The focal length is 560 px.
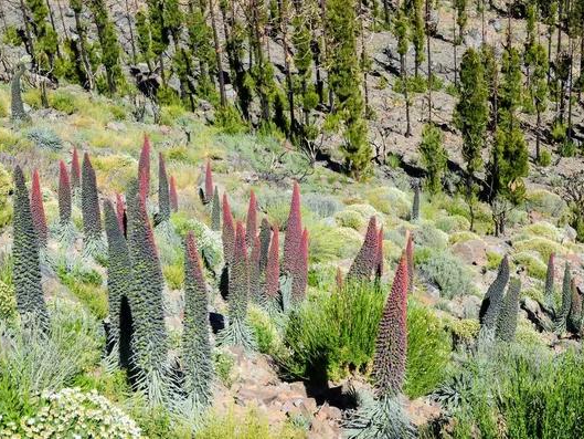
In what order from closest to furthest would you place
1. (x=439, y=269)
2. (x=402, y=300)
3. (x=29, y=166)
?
(x=402, y=300) < (x=29, y=166) < (x=439, y=269)

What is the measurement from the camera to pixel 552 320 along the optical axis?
43.4 ft

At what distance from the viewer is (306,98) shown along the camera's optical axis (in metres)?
27.0

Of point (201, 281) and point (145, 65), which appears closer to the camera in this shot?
point (201, 281)

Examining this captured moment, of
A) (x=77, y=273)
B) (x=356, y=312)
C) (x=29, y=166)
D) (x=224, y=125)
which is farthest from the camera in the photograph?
(x=224, y=125)

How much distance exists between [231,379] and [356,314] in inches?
64.6

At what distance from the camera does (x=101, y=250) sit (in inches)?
337

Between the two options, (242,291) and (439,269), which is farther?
(439,269)

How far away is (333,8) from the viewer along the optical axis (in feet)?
95.5

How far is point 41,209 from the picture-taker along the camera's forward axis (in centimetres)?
718

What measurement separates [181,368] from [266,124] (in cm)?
2237

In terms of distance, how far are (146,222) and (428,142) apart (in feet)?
82.3

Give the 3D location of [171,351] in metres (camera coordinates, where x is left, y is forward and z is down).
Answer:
(1.43, 6.67, 1.56)

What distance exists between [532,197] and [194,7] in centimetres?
3116

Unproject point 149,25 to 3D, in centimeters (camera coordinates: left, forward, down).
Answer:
(967, 3798, -1312)

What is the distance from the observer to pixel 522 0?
64252 millimetres

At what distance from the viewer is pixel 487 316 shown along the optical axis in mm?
9477

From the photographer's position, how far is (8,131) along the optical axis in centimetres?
1361

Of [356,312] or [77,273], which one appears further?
[77,273]

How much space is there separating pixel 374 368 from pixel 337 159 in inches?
914

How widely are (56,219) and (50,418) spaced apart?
6205 mm

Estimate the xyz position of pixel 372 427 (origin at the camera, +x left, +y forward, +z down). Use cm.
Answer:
(-78, 543, 200)

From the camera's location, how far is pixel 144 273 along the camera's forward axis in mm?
5081
